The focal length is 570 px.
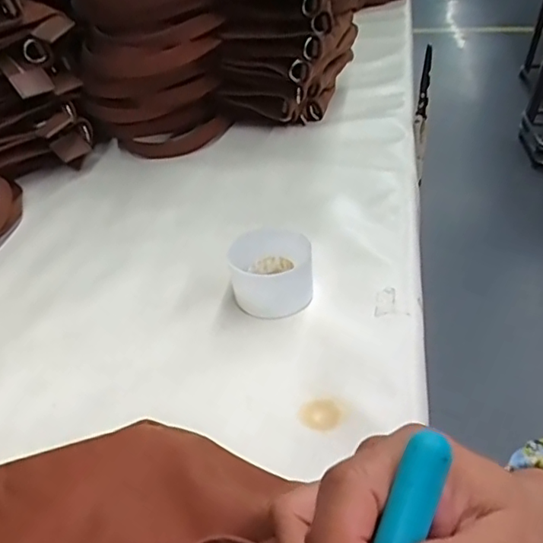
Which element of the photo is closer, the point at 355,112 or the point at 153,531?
the point at 153,531

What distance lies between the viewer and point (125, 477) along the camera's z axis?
0.866 ft

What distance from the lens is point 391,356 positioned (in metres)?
0.37

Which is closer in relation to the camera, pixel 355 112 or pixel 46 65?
pixel 46 65

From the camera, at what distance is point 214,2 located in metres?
0.56

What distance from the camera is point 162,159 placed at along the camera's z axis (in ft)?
2.05

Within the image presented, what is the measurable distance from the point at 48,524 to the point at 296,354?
180mm

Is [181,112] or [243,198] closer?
[243,198]

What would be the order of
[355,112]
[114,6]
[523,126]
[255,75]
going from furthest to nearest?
[523,126] → [355,112] → [255,75] → [114,6]

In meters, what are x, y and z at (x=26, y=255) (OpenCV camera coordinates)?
(-0.214, -0.014, 0.494)

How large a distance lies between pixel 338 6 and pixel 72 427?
50.8 cm

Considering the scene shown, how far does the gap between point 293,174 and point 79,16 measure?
254 millimetres

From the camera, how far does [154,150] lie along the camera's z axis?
62.9 cm

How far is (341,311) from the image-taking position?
40.8 cm

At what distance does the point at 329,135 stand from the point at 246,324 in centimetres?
32.1

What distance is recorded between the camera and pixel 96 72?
1.836 ft

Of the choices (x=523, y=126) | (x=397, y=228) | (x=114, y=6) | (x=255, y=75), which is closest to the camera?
(x=397, y=228)

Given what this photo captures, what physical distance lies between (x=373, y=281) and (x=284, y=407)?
13.3cm

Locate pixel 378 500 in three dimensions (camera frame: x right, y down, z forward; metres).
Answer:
(0.033, 0.071, 0.174)

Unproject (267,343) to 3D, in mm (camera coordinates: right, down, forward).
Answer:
(-3, 49, 387)

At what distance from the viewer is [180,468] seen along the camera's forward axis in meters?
0.27

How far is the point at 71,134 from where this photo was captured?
588 mm

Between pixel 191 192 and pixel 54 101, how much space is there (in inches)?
6.59
